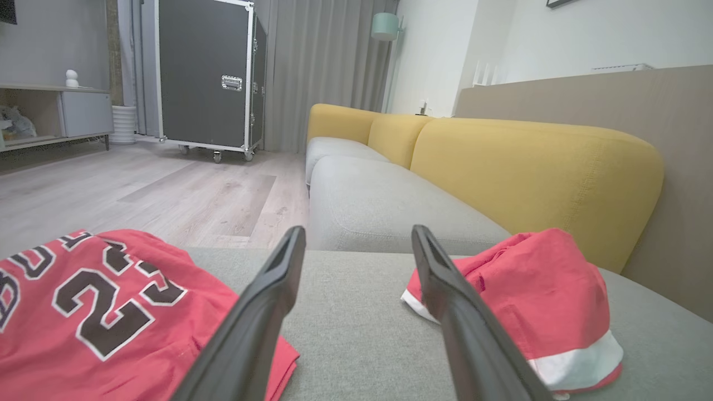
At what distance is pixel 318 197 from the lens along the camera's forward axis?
100.6cm

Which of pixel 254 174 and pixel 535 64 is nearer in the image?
pixel 535 64

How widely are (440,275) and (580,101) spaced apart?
1328mm

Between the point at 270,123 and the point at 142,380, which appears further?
the point at 270,123

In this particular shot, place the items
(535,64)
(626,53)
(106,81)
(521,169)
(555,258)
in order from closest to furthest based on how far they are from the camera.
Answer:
1. (555,258)
2. (521,169)
3. (626,53)
4. (535,64)
5. (106,81)

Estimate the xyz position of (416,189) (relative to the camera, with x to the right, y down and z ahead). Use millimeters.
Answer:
(231, -93, 1058)

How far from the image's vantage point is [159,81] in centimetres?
209.6

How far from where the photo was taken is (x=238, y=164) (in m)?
2.476

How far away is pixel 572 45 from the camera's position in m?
1.328

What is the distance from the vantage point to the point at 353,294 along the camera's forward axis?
33.5 centimetres

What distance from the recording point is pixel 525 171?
2.750ft

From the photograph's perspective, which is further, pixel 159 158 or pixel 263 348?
pixel 159 158

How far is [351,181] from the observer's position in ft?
3.286

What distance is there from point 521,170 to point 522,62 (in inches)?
48.56

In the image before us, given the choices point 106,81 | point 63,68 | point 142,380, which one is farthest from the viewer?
point 106,81

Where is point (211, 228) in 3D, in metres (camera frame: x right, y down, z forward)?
(-0.673, 0.071, 1.254)

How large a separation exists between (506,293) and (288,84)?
359.9 cm

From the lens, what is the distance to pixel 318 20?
3.151 metres

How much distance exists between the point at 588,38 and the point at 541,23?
1.254 feet

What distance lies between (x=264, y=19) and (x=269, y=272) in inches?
151.64

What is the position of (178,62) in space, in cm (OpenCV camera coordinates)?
(-141.3, -119.6, 209.4)

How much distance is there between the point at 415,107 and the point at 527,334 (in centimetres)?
256.0

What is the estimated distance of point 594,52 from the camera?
1213mm
